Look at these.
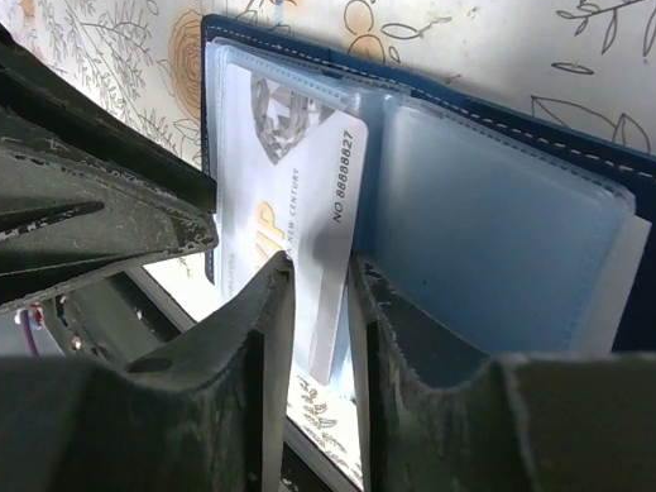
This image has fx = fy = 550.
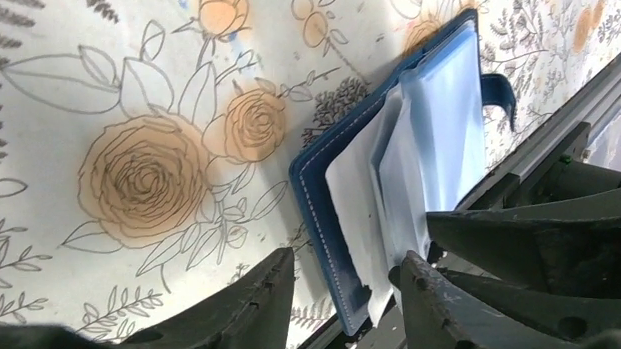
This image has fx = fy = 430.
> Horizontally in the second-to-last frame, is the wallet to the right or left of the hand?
right
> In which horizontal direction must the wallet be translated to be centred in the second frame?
left
